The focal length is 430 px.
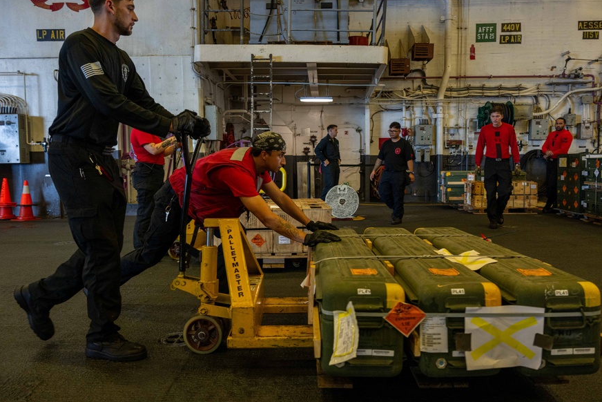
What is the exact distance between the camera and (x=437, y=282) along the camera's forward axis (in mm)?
1900

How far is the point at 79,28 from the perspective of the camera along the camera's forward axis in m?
9.72

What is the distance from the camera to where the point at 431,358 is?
1.86 metres

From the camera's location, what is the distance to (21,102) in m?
9.89

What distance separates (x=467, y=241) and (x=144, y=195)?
3551 millimetres

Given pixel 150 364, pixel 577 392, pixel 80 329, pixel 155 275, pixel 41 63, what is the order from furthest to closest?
pixel 41 63 > pixel 155 275 > pixel 80 329 > pixel 150 364 > pixel 577 392

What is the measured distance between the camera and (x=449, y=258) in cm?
235

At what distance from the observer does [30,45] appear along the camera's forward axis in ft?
32.1

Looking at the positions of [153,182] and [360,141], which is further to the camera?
[360,141]

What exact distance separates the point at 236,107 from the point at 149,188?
9171mm

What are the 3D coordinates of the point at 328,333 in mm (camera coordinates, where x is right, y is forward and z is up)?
(123, 1881, -583)

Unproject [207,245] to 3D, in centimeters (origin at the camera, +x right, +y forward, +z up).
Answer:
(-61, 280, -29)

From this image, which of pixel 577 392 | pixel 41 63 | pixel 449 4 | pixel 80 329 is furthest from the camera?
pixel 449 4

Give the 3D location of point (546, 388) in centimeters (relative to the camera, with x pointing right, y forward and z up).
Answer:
(128, 222, -98)

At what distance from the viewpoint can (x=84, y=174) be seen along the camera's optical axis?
2468 mm

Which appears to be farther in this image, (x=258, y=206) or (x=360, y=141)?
(x=360, y=141)

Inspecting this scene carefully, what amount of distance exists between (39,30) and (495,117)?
9.90 metres

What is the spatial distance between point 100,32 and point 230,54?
24.4 feet

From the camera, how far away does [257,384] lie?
2.30 m

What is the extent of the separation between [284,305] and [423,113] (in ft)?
37.6

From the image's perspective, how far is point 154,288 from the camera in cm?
414

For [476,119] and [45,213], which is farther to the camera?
[476,119]

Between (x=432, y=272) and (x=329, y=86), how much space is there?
11762 mm
